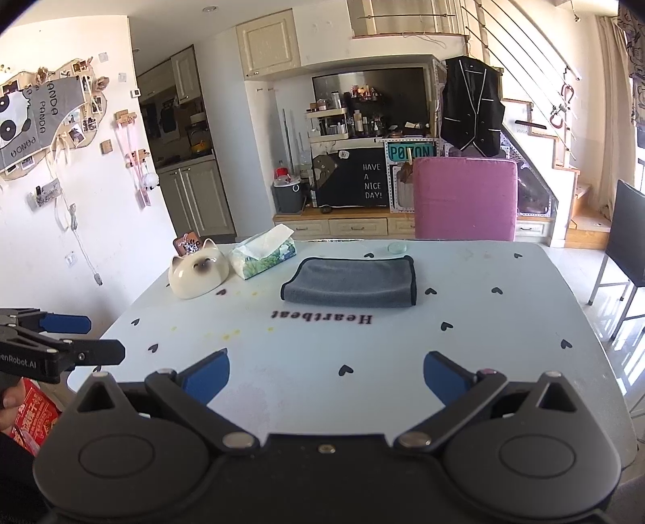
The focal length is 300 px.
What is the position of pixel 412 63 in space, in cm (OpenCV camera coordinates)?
(67.9, -175.7, 190.7)

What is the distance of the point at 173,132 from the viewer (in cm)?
274.9

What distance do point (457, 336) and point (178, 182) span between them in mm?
2888

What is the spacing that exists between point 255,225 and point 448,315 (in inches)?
92.97

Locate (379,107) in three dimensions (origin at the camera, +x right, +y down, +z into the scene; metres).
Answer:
(0.399, -1.358, 2.075)

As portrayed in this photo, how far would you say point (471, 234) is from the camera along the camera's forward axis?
6.384 ft

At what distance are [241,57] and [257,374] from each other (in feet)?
7.62

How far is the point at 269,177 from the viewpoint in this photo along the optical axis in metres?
2.48

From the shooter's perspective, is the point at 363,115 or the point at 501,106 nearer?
the point at 501,106

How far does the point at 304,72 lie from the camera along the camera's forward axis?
6.801ft

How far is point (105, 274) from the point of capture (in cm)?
107.8

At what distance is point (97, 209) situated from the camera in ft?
3.29

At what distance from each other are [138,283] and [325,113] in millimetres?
1765

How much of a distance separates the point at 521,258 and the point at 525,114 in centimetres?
166.6

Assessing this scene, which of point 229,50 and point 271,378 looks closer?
point 271,378

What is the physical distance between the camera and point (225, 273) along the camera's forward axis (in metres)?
0.80

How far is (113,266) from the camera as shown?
1.12 metres

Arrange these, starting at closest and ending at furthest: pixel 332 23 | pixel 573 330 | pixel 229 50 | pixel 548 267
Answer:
pixel 573 330 < pixel 548 267 < pixel 332 23 < pixel 229 50

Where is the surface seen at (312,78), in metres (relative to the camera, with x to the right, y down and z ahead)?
(-0.143, -1.746, 2.181)

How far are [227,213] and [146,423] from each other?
2.84m

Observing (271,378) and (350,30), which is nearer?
(271,378)

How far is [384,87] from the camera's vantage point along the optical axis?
82.42 inches

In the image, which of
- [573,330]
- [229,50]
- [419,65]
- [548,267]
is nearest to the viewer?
[573,330]
